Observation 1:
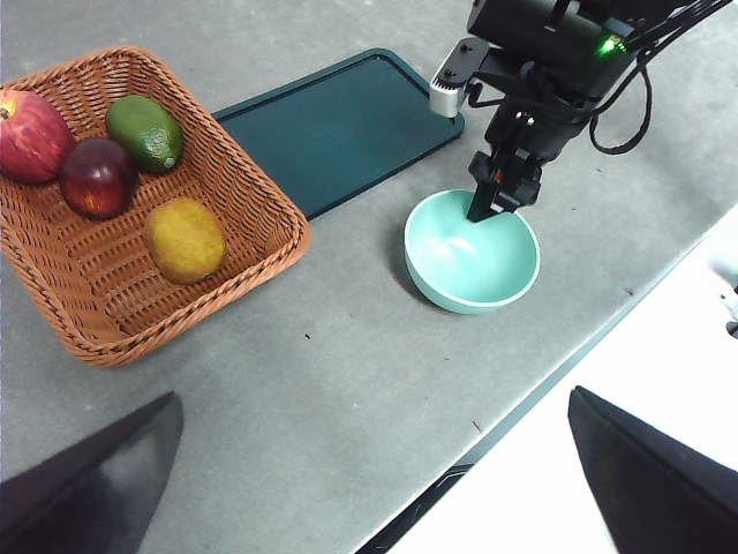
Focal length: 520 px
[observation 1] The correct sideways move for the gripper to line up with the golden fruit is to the left.
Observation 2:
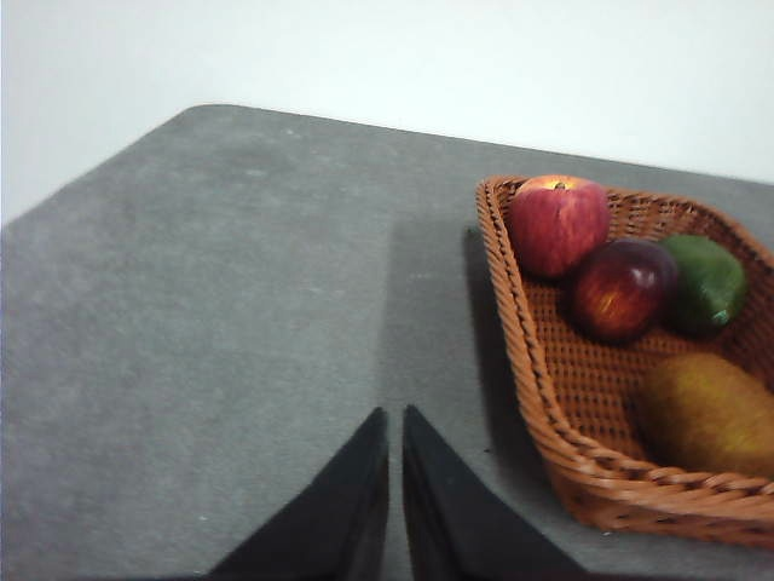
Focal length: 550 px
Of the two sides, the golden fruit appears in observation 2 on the right.
